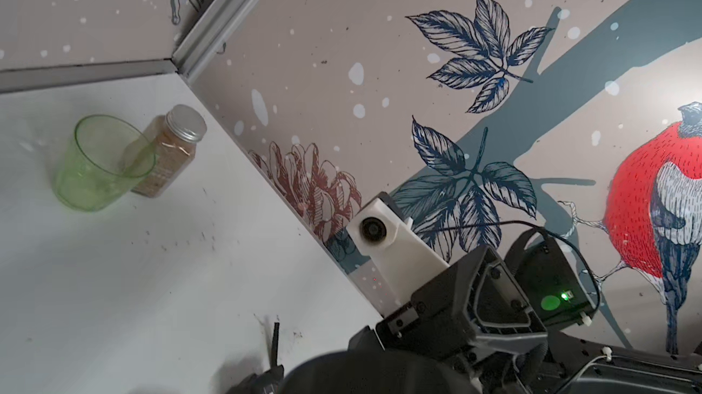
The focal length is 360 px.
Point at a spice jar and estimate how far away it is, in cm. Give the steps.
Position in the image: (176, 130)
Opposite edges: (145, 196), (187, 105)
Size in the image = √((187 − 145)² + (196 − 105)²) = 100 px
Real size ≈ 12.4 cm
Depth = focal length × real size ÷ size in the image = 360 × 12.4 ÷ 100 = 44.6 cm
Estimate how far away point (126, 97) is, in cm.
52.7
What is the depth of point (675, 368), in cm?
31.6
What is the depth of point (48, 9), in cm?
43.3
